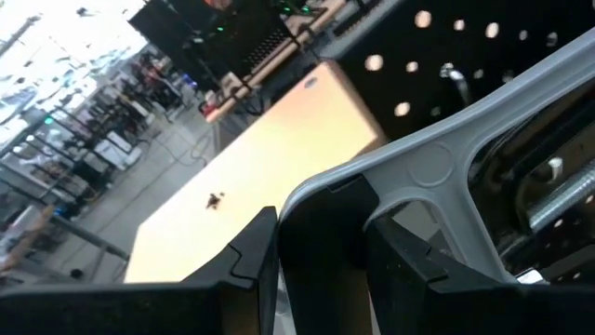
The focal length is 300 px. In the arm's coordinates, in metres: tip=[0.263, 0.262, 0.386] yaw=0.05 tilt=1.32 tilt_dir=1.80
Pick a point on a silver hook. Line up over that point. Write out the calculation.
Silver hook: at (449, 73)
Where the gripper would land: below the image
Gap right in the image ≈ 0.063 m
Gap up in the image ≈ 0.042 m
Image right, in the arm's axes = (cos(yaw), sin(yaw)) = (cos(0.05), sin(0.05)) = (0.999, 0.050)
Image up, in the arm's axes = (-sin(yaw), cos(yaw)) = (-0.050, 0.999)
Move = gap right * image right + gap up * image up = 0.063 * (0.999, 0.050) + 0.042 * (-0.050, 0.999) = (0.061, 0.045) m
Goal = tip + move = (0.263, 0.262) + (0.061, 0.045) = (0.324, 0.307) m
Length of the move = sqrt(0.061^2 + 0.045^2) = 0.076 m
Already lined up (within 0.02 m)? 0.076 >= 0.02, so no
